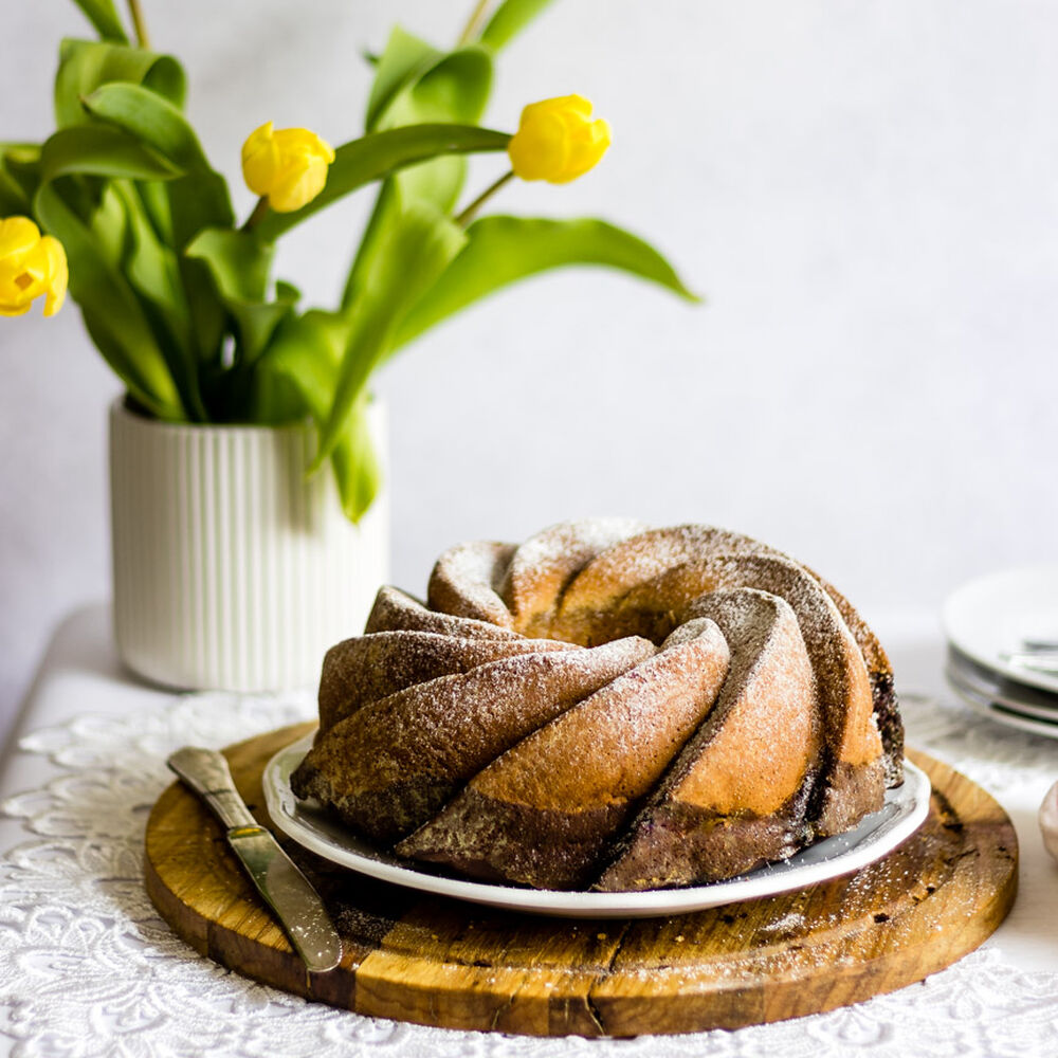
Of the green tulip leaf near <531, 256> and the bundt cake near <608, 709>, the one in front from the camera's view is the bundt cake.
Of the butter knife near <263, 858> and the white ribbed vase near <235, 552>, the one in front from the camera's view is the butter knife.
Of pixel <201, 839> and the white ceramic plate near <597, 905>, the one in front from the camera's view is the white ceramic plate near <597, 905>.
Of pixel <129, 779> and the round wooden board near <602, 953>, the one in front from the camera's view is the round wooden board near <602, 953>.
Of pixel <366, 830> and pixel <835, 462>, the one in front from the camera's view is pixel <366, 830>.
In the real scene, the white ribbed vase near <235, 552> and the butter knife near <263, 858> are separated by 11.7 inches, point to point.
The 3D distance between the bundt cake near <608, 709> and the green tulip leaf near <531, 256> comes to 15.8 inches.
